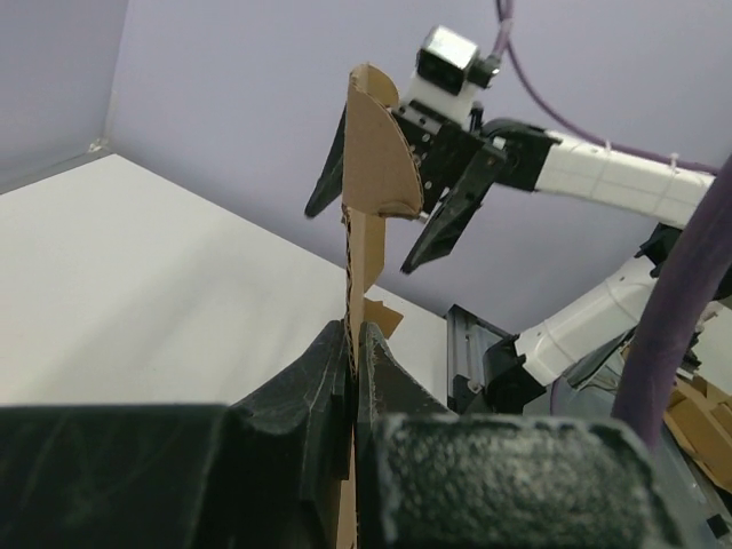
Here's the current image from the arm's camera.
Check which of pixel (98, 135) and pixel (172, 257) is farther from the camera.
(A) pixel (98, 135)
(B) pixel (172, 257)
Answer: (A) pixel (98, 135)
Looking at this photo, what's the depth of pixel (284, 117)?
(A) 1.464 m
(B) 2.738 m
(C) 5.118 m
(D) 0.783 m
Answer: (D) 0.783 m
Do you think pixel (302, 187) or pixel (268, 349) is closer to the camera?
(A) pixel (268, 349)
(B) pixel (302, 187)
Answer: (A) pixel (268, 349)
